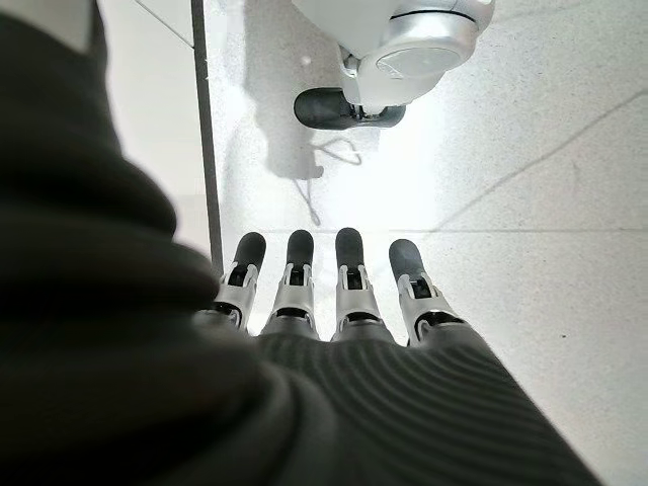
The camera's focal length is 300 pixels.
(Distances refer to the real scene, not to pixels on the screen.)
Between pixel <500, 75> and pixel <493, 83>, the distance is 15 mm.
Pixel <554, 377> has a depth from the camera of 533 mm.
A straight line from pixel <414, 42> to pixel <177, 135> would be 330 mm long.
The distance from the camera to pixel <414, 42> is 206 mm.
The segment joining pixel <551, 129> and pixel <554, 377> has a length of 429 mm.
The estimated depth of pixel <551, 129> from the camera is 468 mm.
